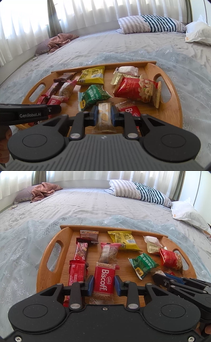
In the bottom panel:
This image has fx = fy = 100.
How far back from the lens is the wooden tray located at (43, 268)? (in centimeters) 14.3
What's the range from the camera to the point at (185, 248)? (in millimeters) 303
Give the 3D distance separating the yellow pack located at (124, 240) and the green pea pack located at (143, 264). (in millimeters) 87
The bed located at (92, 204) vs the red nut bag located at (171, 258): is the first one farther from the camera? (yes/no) Yes.
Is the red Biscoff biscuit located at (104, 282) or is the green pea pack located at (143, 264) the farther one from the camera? green pea pack
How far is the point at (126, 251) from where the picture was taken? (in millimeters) 245
